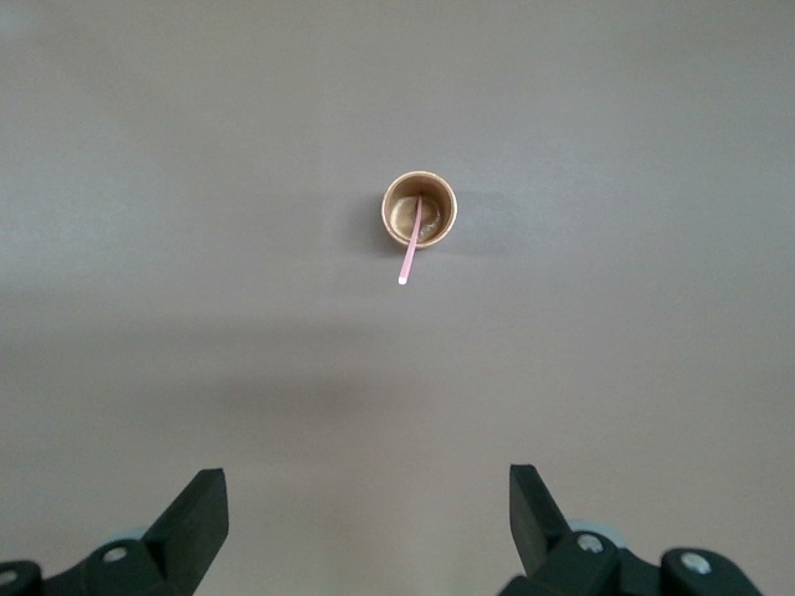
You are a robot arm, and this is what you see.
Operator: Estimate how much forward motion is left before the fingertips draw even with the pink chopstick. (in millimetres)
Robot: 432 millimeters
Operator: If you want to line up with the pink chopstick, is it a left or a right move?
Robot: Right
